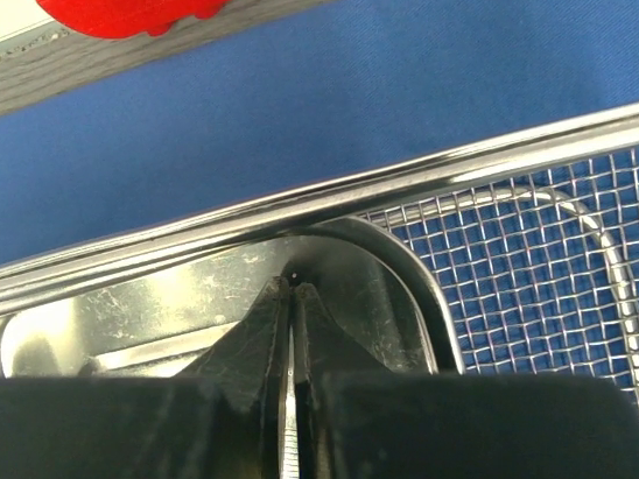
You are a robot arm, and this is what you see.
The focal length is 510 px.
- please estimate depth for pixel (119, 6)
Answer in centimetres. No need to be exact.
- approx. 14 centimetres
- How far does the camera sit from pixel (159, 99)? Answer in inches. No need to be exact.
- approx. 6 inches
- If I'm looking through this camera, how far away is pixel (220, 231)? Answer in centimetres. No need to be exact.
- approx. 9 centimetres
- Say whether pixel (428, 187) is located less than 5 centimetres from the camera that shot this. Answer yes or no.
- no
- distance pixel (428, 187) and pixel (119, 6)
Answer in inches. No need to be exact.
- approx. 4 inches
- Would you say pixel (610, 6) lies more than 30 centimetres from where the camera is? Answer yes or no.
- no
